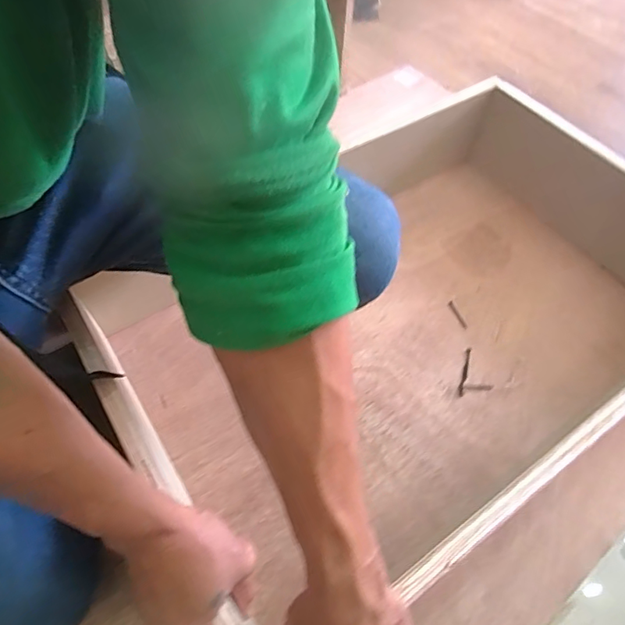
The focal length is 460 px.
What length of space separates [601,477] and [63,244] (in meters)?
0.657

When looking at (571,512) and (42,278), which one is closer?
(42,278)

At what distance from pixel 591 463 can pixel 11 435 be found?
2.064 feet

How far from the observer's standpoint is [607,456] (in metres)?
0.595

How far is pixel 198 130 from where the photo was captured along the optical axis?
0.633ft

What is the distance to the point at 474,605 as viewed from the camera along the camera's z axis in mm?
498

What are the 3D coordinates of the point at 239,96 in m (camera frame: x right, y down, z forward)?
(-0.029, -0.087, 0.186)

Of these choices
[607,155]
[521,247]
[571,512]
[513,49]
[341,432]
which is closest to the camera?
[341,432]

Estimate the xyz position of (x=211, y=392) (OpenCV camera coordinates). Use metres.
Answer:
(-0.133, 0.106, 0.614)

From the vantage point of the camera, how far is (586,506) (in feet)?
1.835

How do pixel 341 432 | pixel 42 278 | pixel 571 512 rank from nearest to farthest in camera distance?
pixel 341 432 → pixel 42 278 → pixel 571 512

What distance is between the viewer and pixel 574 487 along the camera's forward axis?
0.571m

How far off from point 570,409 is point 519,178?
40.3cm

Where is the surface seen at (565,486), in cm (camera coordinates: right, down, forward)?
(31.1, 21.4, 57.1)

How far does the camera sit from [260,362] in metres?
0.250

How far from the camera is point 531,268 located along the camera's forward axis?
736 millimetres

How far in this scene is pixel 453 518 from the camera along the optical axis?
1.765ft

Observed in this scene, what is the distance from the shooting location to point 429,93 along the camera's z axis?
0.981 meters

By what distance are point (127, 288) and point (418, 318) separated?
1.389ft

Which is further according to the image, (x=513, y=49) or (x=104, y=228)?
(x=513, y=49)

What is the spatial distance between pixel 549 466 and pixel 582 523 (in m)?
0.194

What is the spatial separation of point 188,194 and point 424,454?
0.475 metres
